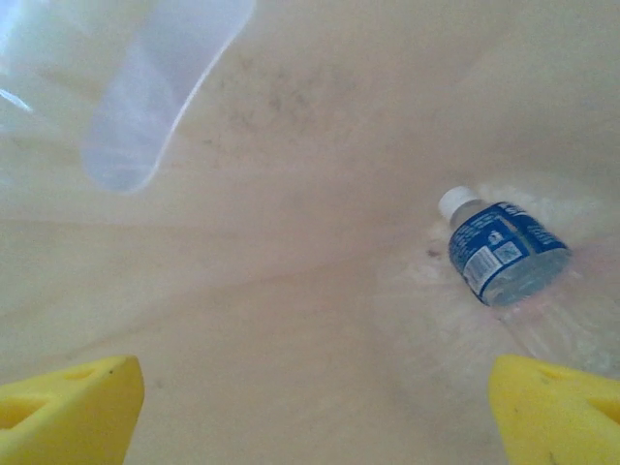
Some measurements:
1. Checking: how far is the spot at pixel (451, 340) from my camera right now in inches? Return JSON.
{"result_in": 11}
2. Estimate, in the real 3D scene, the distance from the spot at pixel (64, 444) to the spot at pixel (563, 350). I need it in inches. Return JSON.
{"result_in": 12}
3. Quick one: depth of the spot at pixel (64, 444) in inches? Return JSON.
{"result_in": 3}
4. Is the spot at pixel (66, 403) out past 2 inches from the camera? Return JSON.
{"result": true}
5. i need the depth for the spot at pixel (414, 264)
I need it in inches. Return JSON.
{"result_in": 12}
